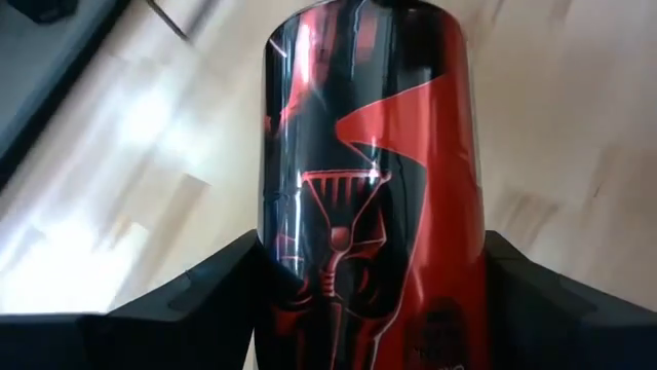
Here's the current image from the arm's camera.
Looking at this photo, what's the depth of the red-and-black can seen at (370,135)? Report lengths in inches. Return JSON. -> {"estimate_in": 2.9}
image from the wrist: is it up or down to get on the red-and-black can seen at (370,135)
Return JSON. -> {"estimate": "up"}
